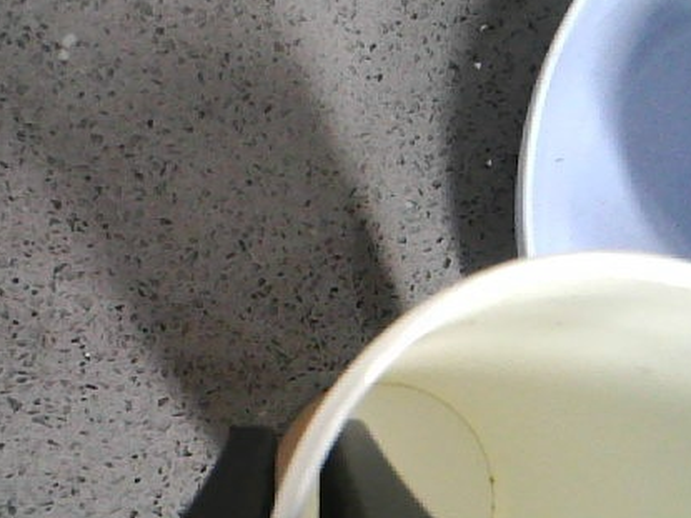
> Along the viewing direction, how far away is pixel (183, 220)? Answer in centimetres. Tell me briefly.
Relative to the camera, pixel (183, 220) sits at a depth of 22.0 centimetres.
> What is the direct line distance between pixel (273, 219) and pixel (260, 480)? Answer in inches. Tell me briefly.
The direct distance between pixel (273, 219) and pixel (260, 480) works out to 5.4 inches.
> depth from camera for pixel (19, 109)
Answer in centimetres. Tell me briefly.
Pixel (19, 109) appears at a camera distance of 21.0 centimetres.
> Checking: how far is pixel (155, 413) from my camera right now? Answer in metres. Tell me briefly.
The estimated depth of pixel (155, 413) from the camera is 0.213 metres.
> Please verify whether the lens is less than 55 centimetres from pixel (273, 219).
Yes.
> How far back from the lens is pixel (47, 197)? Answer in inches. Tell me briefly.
Along the camera's viewing axis, pixel (47, 197) is 8.3 inches out.
